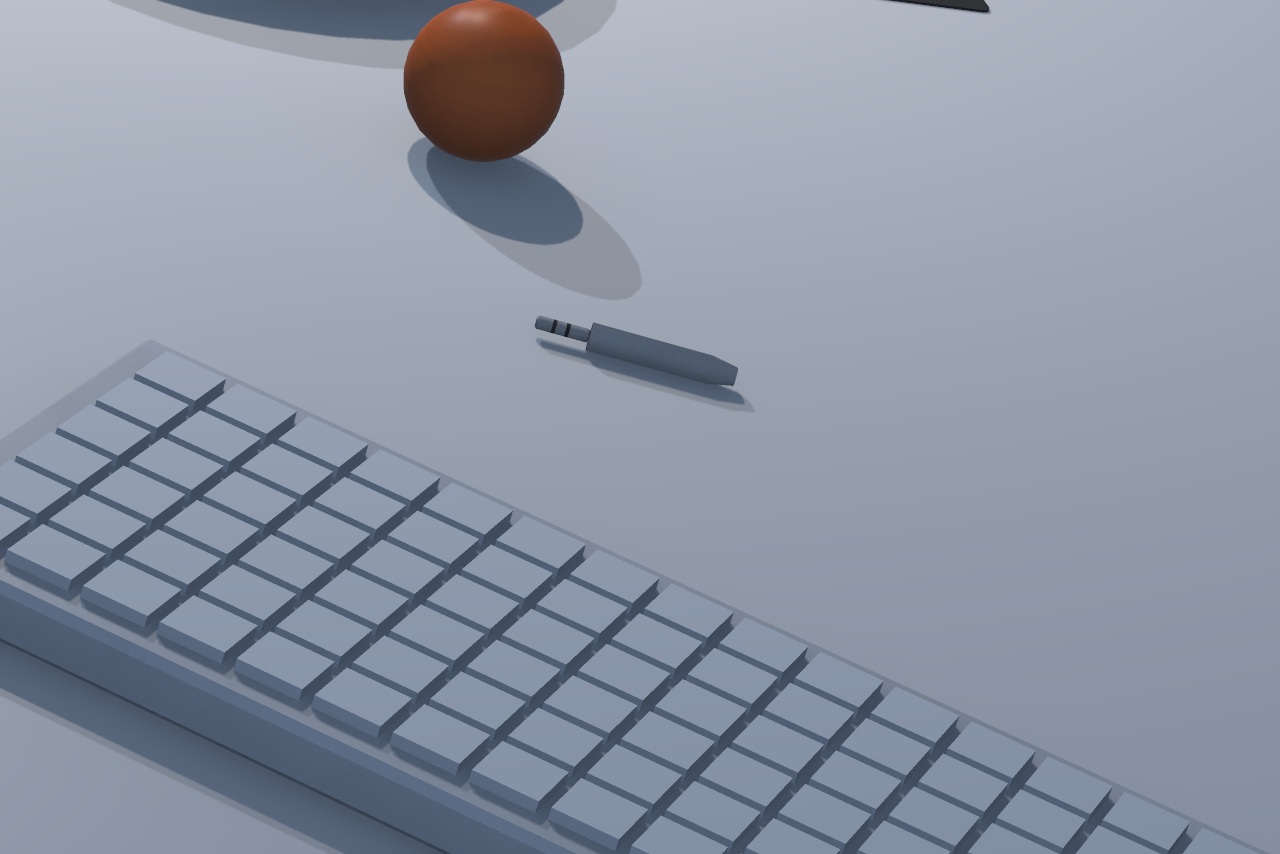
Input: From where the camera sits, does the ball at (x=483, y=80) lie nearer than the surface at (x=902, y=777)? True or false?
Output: false
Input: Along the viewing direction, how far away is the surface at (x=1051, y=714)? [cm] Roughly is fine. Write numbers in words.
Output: one hundred twenty-eight centimetres
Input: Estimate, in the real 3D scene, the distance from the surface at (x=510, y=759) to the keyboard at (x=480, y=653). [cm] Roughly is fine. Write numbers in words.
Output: five centimetres
